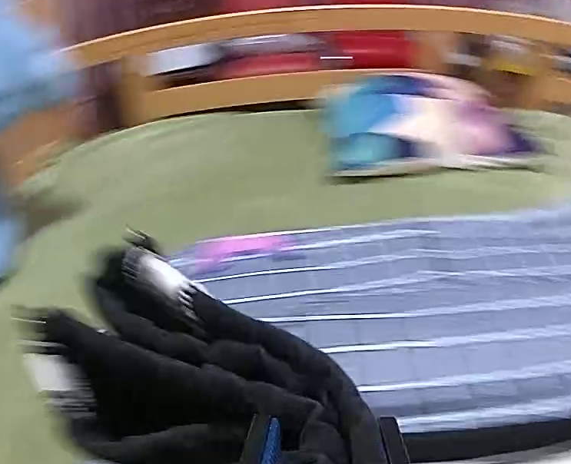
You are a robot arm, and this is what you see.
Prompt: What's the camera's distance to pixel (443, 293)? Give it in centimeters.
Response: 46

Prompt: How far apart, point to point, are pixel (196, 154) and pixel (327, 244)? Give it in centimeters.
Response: 42

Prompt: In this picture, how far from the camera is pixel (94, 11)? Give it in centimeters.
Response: 209

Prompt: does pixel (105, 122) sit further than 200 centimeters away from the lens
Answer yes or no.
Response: no

